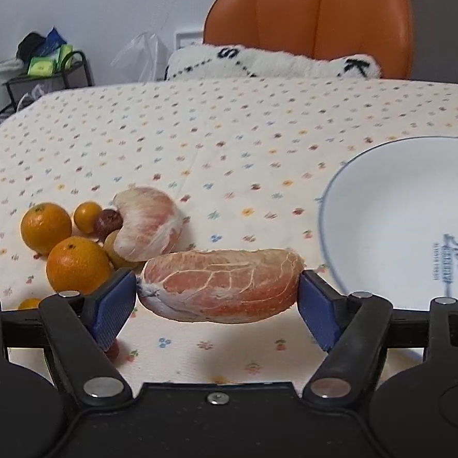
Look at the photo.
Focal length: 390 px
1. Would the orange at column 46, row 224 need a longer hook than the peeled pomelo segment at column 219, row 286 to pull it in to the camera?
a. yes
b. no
a
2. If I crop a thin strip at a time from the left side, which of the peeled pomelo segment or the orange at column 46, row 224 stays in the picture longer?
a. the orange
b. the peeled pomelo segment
b
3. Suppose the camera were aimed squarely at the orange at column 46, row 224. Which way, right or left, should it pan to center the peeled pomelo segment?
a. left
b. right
b
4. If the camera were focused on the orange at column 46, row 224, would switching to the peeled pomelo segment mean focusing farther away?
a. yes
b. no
b
